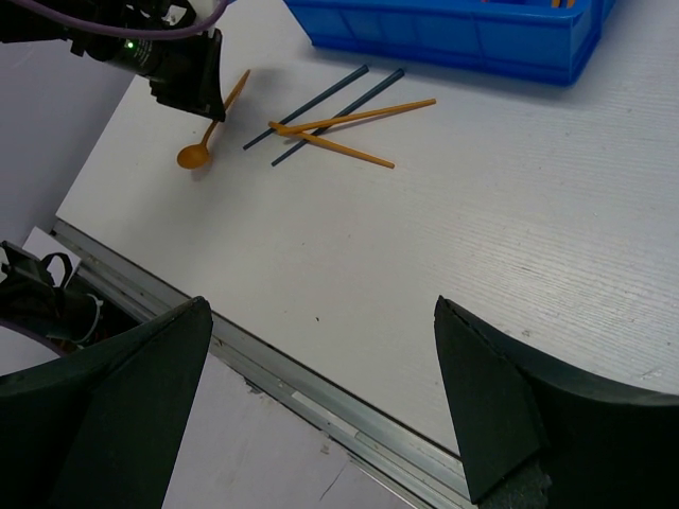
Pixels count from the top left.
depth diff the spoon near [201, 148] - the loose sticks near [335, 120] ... 3.3 in
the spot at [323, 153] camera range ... 18.9 in
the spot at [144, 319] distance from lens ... 21.0 in
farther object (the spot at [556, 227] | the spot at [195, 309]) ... The spot at [556, 227]
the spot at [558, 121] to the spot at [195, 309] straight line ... 14.2 in
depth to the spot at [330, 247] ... 17.1 in
